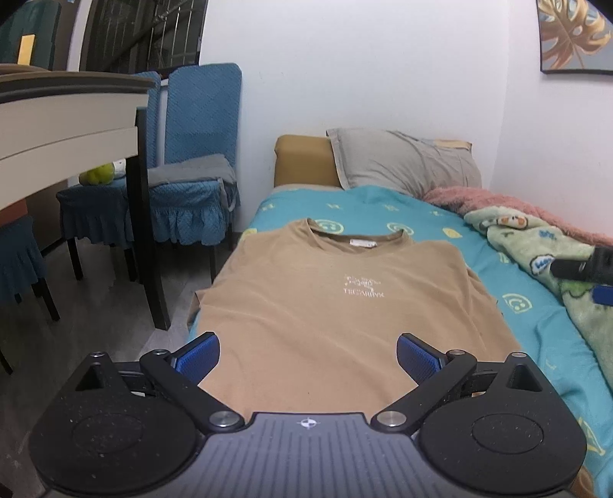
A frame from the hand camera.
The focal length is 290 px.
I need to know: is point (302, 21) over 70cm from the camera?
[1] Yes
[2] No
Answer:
[1] Yes
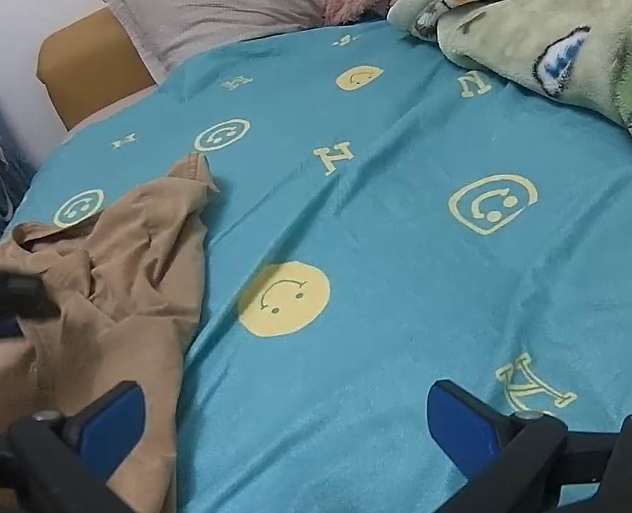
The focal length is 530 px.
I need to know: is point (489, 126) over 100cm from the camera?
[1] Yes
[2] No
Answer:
[2] No
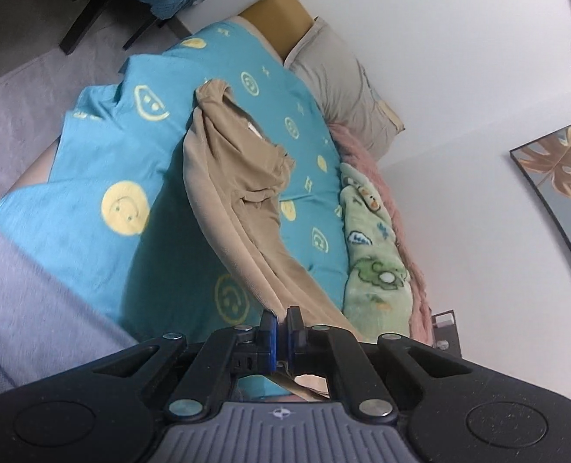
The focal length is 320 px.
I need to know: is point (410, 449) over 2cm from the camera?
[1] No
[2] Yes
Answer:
[2] Yes
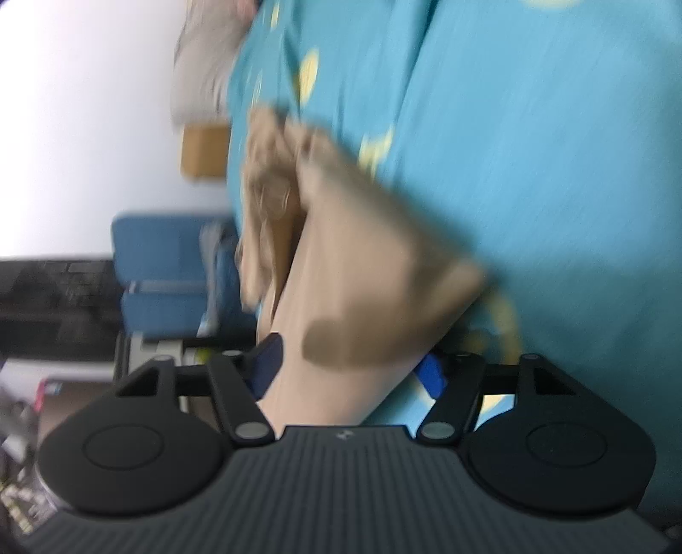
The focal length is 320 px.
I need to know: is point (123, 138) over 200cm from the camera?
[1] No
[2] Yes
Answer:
[1] No
